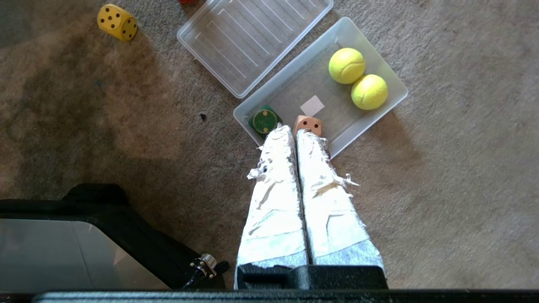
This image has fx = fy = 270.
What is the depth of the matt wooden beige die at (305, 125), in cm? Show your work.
True size ≈ 5.2 cm
Opposite edges: (294, 125), (322, 126)
Size in the image = √((322 − 294)² + (126 − 125)²) = 28 px
Depth = focal length × true size / size in the image = 270 × 5.2 / 28 = 50.1 cm
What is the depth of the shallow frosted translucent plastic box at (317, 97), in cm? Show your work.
True size ≈ 20.3 cm
Opposite edges: (288, 63), (353, 140)
Size in the image = √((353 − 288)² + (140 − 63)²) = 101 px
Depth = focal length × true size / size in the image = 270 × 20.3 / 101 = 54.3 cm
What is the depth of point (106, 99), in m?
0.574
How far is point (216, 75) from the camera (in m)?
0.550
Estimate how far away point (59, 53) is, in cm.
57.2
